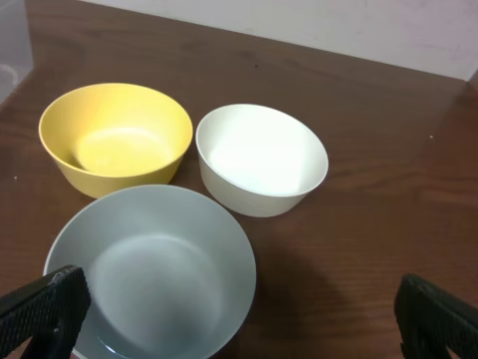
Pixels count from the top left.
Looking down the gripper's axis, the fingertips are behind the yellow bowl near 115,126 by 23.7 cm.
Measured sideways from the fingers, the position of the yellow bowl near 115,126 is 12.2 cm left.
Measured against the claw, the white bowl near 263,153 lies right.
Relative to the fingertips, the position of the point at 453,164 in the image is higher.
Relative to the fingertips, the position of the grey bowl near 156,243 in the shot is higher.
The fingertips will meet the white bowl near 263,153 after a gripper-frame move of 2.6 cm right, 4.6 cm down and 24.8 cm forward.
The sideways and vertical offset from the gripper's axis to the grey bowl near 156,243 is 6.2 cm left and 7.7 cm down.
